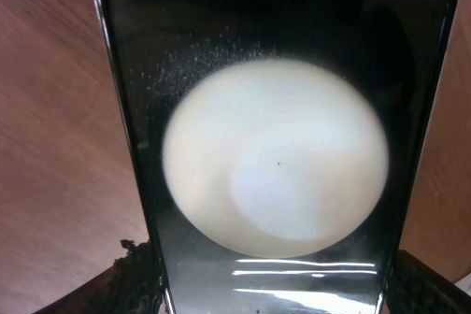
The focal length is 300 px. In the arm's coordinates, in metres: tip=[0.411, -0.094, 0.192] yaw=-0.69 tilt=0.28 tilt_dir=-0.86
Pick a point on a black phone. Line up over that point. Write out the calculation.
Black phone: pixel (369, 34)
Spot straight below the gripper: (277, 264)
Error right in the picture ≈ 0.019 m
Error up in the picture ≈ 0.069 m
Picture right, in the arm's axes = (cos(yaw), sin(yaw)) = (cos(-0.69), sin(-0.69)) = (0.771, -0.637)
Picture up, in the arm's axes = (-sin(yaw), cos(yaw)) = (0.637, 0.771)
Move = error right * picture right + error up * picture up = 0.019 * (0.771, -0.637) + 0.069 * (0.637, 0.771) = (0.059, 0.041) m
New position = tip + move = (0.411, -0.094) + (0.059, 0.041) = (0.470, -0.053) m
Length of the move = sqrt(0.059^2 + 0.041^2) = 0.072 m
Lined up to begin with (within 0.02 m)? 0.072 >= 0.02, so no
